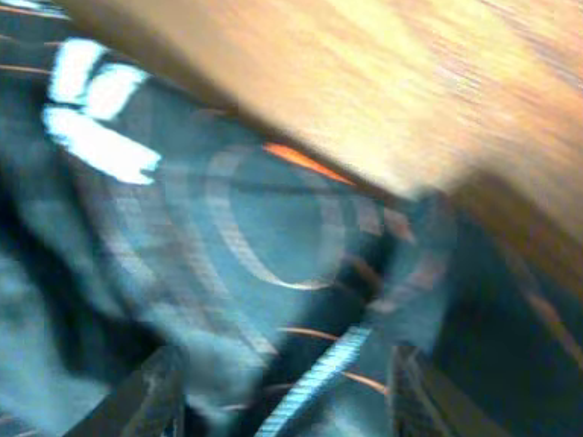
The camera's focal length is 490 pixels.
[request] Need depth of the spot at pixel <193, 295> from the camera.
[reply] 5.9 in.
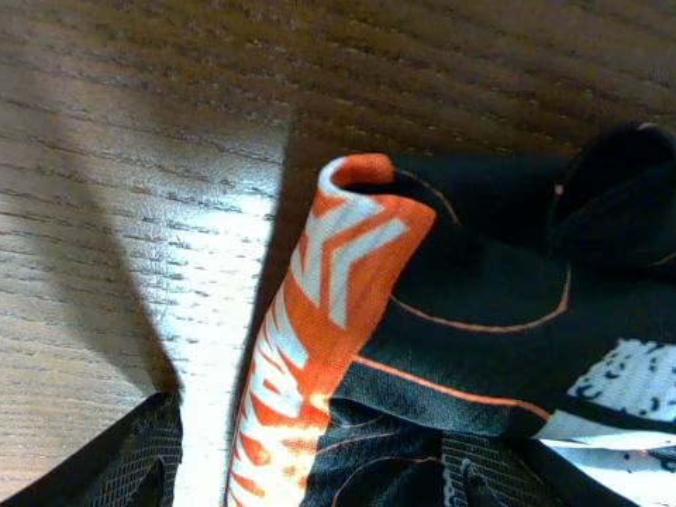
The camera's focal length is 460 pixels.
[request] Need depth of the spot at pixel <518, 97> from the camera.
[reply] 2.6 in.
